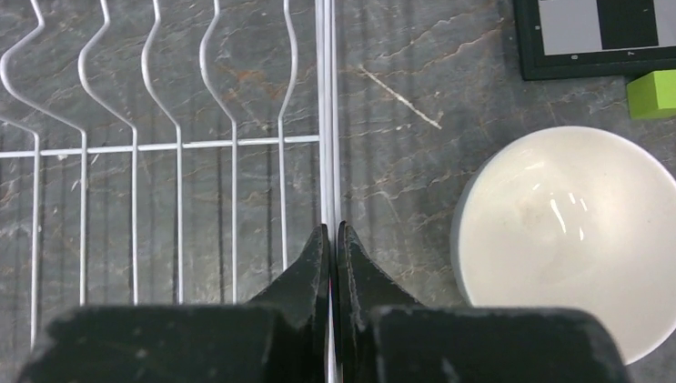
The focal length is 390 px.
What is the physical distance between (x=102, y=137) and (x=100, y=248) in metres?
0.075

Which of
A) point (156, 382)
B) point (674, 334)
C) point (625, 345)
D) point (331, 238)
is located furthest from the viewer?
point (674, 334)

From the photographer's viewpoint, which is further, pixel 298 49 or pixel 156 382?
pixel 298 49

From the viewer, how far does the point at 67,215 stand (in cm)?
26.2

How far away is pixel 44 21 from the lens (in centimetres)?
27.3

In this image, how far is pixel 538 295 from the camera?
231 millimetres

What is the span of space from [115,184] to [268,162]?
10.5 cm

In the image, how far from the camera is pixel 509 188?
0.763 feet

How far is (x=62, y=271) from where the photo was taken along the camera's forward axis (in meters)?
0.260

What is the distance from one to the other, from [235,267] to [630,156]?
9.15 inches

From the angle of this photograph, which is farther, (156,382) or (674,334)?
(674,334)

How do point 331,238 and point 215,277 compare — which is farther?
point 215,277

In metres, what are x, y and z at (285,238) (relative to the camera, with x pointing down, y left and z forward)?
(0.031, 0.034, 0.257)

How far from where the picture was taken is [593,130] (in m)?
0.194

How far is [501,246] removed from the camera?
24.7cm

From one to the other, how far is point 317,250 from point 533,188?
17.6 cm

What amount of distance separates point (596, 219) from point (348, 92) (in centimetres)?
16.7

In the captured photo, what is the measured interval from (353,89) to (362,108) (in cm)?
1.4

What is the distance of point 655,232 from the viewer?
0.654 feet

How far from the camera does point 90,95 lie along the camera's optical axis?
10.56 inches

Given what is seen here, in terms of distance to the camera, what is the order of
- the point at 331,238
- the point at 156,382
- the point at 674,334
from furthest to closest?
the point at 674,334 → the point at 331,238 → the point at 156,382

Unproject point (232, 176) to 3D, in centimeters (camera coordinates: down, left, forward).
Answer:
(-1.0, 7.0, 26.2)

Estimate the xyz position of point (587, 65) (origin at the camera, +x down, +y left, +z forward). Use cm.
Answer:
(-7.8, -15.5, 24.1)
